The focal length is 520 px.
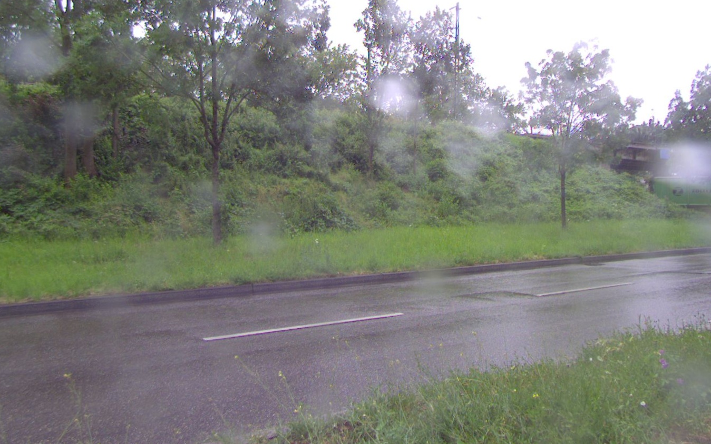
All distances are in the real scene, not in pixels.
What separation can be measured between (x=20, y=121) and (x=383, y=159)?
1524cm

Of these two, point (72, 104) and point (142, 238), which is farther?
point (72, 104)

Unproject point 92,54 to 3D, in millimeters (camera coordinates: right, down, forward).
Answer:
(-5161, -3147, 9724)

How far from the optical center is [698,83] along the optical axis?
29.7 meters

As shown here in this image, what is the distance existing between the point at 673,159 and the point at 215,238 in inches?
1064

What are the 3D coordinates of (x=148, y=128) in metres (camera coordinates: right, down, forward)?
(-4.39, -1.90, 10.69)

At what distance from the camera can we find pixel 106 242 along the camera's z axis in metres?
13.1

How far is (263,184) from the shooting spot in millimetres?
19844

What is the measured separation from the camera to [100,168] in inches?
685

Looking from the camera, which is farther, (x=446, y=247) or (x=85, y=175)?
(x=85, y=175)

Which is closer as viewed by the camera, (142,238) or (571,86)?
(142,238)

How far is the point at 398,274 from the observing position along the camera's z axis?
455 inches

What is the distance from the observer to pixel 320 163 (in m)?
22.6

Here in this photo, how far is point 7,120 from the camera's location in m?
17.5

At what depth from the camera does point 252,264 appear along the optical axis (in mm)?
10760

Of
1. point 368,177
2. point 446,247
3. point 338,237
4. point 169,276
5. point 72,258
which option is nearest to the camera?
point 169,276

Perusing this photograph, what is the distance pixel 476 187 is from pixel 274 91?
15.0 meters

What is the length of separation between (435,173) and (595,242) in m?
10.5

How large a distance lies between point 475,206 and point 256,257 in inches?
562

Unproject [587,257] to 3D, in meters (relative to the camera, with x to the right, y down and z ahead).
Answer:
(6.53, 0.94, 15.14)

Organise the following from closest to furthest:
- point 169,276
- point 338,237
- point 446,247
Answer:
point 169,276
point 446,247
point 338,237

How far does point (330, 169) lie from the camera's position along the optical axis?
23.5 metres

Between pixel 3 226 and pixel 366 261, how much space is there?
939cm
